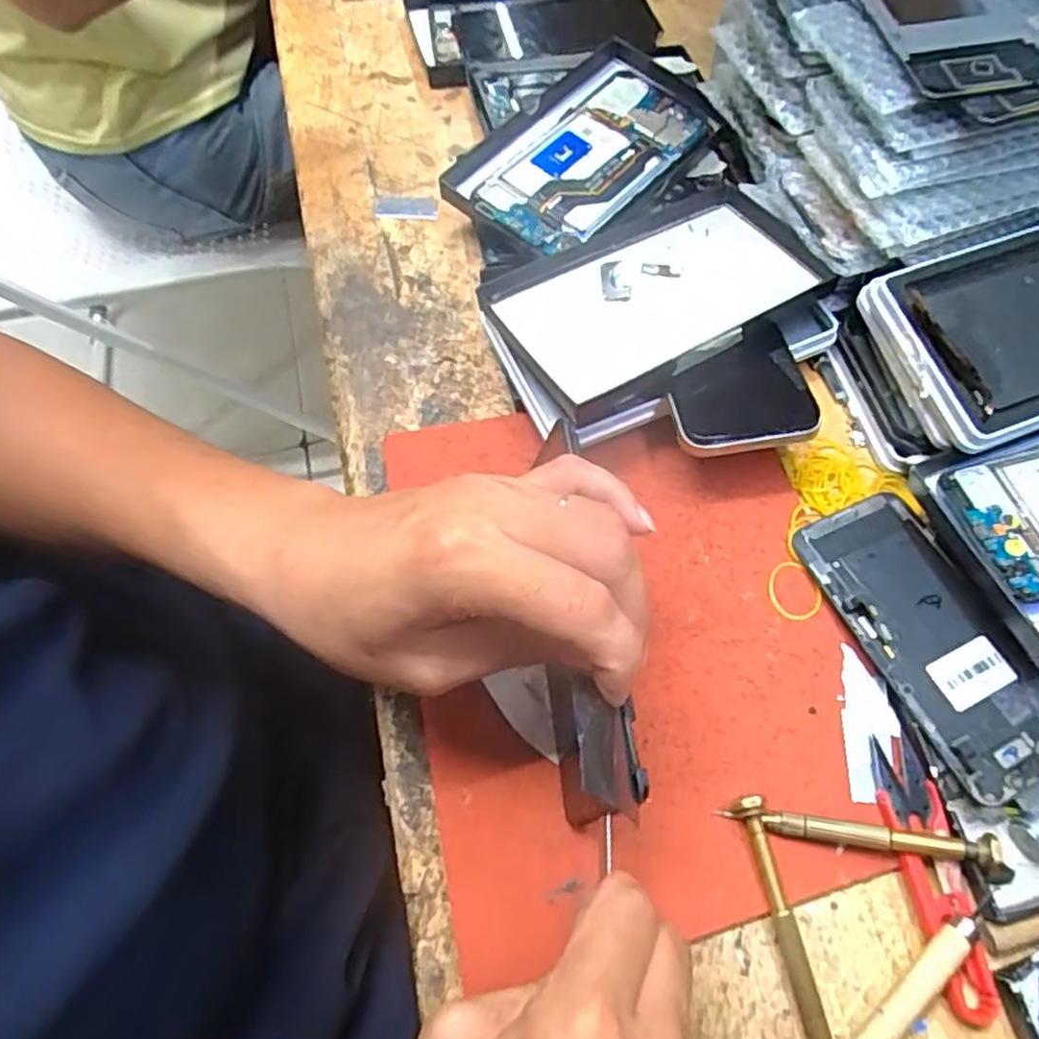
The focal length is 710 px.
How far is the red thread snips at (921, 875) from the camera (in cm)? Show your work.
Edge pixels: (889, 743), (984, 1027)
True size ≈ 12.1 cm
Size in pixels = √((984 - 889)² + (1027 - 743)²) = 299 px
Distance from the camera = focal length · true size / size in pixels = 710 · 12.1 / 299 = 28.7 cm
